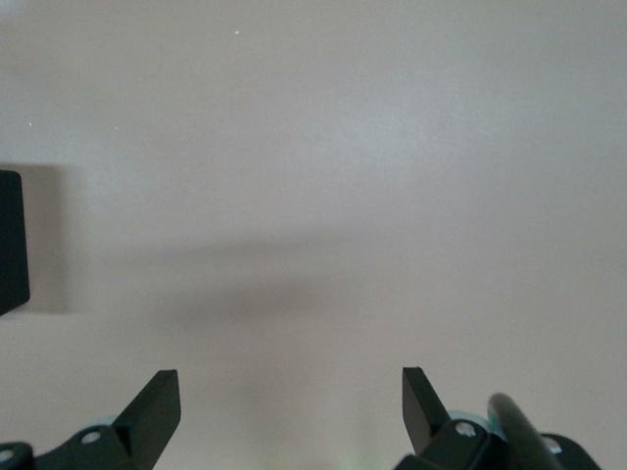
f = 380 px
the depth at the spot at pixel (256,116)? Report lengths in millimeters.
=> Depth: 589 mm.
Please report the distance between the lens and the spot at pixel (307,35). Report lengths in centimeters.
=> 56.8 cm from the camera.
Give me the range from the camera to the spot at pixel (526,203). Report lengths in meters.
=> Its depth is about 0.590 m.
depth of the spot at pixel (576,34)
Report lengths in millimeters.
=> 552 mm from the camera.
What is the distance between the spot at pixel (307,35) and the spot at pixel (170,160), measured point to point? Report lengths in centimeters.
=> Around 28.6 cm.
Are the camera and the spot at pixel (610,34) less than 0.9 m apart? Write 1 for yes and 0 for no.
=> 1
